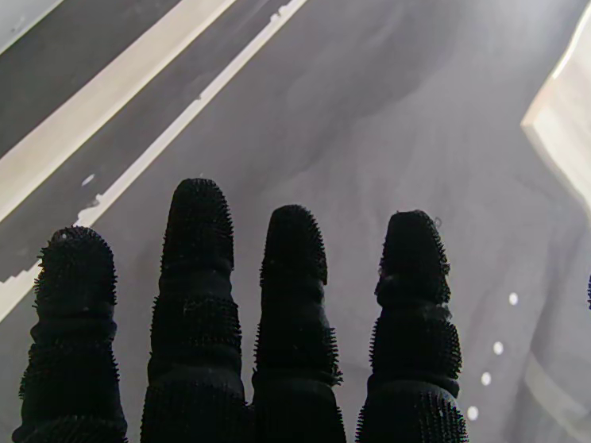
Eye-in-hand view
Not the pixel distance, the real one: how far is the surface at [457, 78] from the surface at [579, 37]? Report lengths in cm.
39.0 centimetres
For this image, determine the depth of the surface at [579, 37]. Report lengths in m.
0.881 metres
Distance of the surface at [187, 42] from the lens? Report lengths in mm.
488 millimetres
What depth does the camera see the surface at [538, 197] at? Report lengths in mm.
788 millimetres
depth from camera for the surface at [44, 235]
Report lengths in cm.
41.0 centimetres
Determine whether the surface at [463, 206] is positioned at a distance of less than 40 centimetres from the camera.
no
